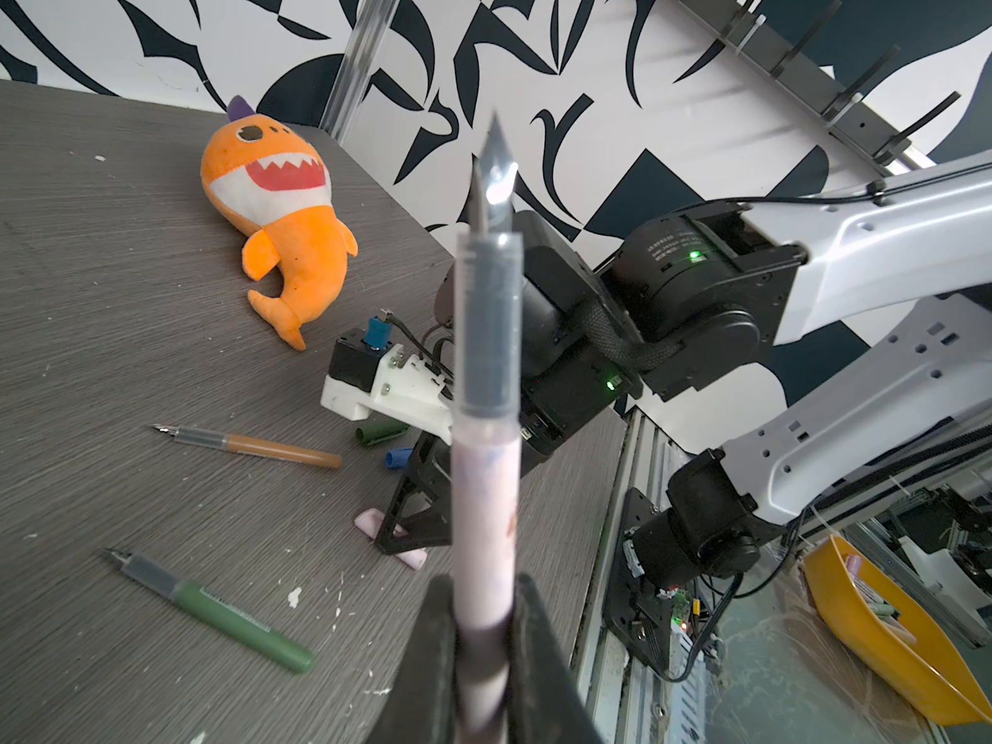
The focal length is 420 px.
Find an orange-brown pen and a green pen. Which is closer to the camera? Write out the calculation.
Orange-brown pen: pixel (196, 436), depth ≈ 27.9 cm
Green pen: pixel (187, 593), depth ≈ 22.5 cm
Compare the depths: 22.5 < 27.9
Closer: green pen
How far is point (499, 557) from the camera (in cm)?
7.1
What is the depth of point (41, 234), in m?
0.316
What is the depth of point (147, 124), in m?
0.471
